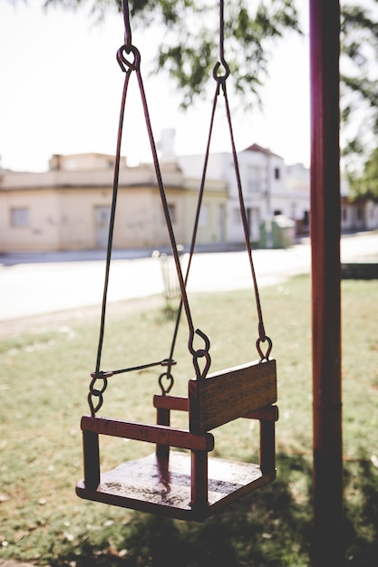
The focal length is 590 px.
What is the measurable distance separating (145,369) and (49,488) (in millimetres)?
2528

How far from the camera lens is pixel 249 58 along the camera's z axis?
16.4 feet

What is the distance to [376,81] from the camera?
9805mm

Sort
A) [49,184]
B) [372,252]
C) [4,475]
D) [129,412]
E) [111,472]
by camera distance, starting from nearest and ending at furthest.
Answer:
[111,472], [4,475], [129,412], [372,252], [49,184]

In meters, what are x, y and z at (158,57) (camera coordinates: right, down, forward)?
(-0.28, -2.05, 5.35)

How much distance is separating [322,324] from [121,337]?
5473mm

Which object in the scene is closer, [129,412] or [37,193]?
[129,412]

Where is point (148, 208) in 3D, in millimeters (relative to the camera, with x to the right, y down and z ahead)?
(-1828, -3351, 26422)

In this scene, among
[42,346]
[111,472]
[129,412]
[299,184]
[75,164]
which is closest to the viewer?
[111,472]

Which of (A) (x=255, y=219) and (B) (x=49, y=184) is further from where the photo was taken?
(A) (x=255, y=219)

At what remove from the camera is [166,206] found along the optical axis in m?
1.57

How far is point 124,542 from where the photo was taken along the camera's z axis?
9.12ft

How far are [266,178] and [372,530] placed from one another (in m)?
35.1

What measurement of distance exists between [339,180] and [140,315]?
6985 mm

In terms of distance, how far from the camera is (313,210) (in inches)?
85.8

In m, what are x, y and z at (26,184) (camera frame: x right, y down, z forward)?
(-7.32, -4.48, 26.59)

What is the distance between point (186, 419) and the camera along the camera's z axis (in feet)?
14.9

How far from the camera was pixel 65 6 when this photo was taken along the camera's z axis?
4.64 metres

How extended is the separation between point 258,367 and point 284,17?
4016 millimetres

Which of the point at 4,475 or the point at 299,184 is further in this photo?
the point at 299,184

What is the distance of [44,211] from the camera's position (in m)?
26.5

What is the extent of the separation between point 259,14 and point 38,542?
4272 millimetres

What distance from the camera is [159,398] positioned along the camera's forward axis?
2.29 metres
